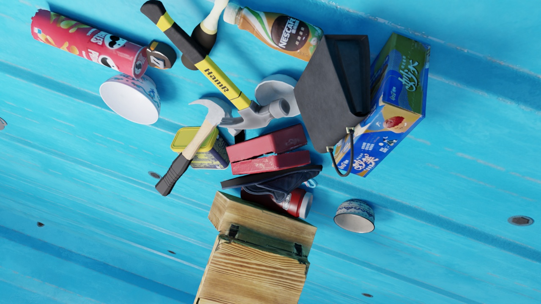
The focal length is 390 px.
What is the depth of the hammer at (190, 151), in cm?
96.3
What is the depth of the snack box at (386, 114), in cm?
66.3
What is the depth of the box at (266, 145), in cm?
89.2
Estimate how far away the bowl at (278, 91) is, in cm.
79.0
